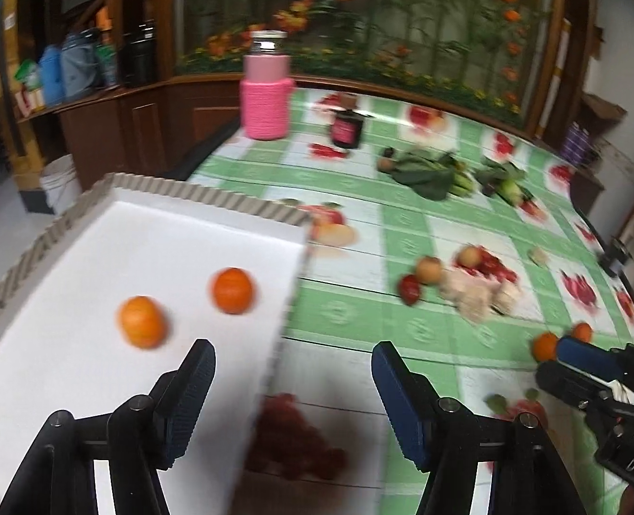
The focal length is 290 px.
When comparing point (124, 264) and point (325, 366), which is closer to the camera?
point (325, 366)

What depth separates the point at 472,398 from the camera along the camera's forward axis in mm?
178

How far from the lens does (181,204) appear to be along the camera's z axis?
0.862ft

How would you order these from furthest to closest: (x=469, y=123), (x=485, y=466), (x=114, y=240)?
(x=469, y=123), (x=114, y=240), (x=485, y=466)

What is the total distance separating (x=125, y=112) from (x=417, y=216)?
4.379ft

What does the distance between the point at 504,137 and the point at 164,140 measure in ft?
4.623

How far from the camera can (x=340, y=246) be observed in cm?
28.2

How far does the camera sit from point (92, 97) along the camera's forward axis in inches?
36.21

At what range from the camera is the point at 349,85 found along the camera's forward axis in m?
1.075

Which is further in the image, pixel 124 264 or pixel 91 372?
pixel 124 264

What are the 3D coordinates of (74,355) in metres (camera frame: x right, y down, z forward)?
(-0.171, 0.067, 0.147)

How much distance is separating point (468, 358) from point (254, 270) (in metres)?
0.191

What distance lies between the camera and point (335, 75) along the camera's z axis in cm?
113.4

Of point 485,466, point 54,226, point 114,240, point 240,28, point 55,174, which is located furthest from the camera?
point 55,174

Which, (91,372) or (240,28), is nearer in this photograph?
(91,372)

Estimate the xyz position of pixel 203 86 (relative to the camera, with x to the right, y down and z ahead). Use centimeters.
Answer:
(-48.6, -77.4, 108.4)

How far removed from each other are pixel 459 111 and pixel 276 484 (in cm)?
142.3

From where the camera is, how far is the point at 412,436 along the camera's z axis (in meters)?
0.070

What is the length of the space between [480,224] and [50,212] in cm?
223.7

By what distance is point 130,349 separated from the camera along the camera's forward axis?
0.165m

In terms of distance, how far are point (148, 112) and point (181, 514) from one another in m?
1.473

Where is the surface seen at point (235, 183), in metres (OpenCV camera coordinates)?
(-0.099, -0.092, 0.348)

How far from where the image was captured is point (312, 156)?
1.394 feet
